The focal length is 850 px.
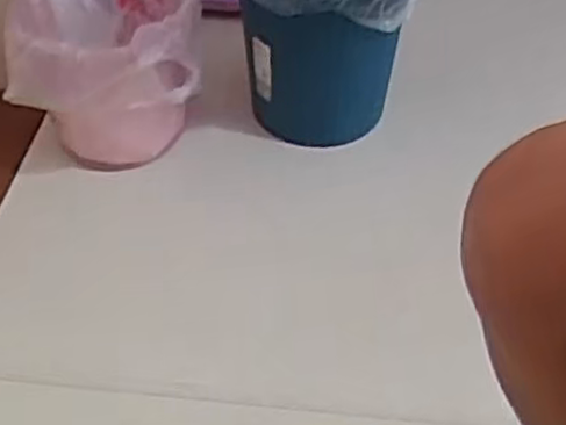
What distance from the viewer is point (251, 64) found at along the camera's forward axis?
3.428 feet

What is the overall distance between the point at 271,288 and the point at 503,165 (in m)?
0.645

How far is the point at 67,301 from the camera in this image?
3.264ft

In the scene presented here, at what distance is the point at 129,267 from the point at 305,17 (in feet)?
1.206

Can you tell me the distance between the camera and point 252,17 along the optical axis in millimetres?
983

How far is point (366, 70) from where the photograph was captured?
1014 millimetres

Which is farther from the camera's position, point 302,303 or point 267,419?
point 302,303

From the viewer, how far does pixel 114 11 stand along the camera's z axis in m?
1.086

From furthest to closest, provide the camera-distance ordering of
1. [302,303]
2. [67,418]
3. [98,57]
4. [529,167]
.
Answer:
[302,303]
[98,57]
[67,418]
[529,167]

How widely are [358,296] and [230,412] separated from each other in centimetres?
23.8

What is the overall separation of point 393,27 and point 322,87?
122mm

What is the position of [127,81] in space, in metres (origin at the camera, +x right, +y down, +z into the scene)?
(-0.173, -0.145, 0.947)

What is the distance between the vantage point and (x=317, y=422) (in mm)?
825

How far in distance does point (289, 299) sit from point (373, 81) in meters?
0.282

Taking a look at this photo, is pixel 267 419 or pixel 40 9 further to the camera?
pixel 40 9

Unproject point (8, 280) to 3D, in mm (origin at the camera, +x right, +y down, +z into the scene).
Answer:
(-311, 77, 974)

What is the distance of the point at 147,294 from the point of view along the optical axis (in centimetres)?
103.5

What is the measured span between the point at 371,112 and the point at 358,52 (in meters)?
0.107

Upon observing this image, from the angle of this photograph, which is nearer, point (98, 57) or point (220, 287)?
point (98, 57)

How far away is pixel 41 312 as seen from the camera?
970 millimetres

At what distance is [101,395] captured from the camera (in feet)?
2.759

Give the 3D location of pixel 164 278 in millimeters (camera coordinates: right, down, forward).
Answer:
(-146, 81, 1053)

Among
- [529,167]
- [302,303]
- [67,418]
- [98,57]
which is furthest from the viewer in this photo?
[302,303]
